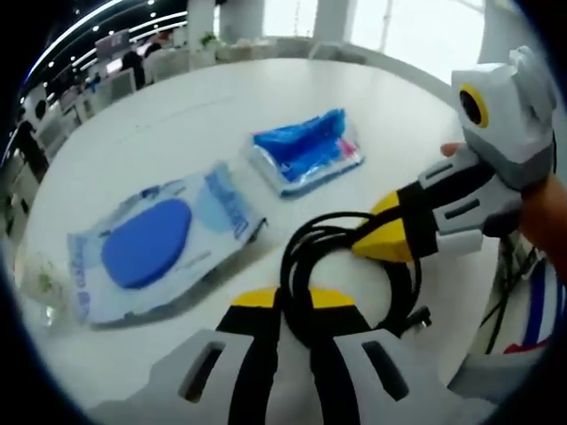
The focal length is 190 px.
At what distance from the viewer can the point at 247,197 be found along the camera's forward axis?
0.176 metres

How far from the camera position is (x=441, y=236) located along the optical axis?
8.2cm

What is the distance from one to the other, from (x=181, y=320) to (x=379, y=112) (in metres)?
0.503

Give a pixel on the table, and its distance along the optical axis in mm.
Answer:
(177, 114), 301 mm

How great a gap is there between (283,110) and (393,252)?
299 millimetres

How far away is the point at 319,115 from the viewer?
306 mm

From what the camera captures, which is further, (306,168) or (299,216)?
(306,168)

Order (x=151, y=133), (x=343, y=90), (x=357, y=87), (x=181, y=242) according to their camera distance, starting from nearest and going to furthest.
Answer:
(x=181, y=242)
(x=151, y=133)
(x=343, y=90)
(x=357, y=87)

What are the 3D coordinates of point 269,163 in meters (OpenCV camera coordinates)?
(-0.020, -0.042, 0.176)

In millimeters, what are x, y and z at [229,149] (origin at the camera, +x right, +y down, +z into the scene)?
(-79, -75, 224)

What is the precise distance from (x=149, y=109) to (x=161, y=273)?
0.475 metres

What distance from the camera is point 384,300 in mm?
122

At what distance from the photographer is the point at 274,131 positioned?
0.189 metres

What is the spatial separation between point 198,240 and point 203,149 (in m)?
0.142

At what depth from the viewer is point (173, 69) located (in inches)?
49.16

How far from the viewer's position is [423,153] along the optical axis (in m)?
0.272

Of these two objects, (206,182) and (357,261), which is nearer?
(357,261)

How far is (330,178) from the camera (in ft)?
0.664
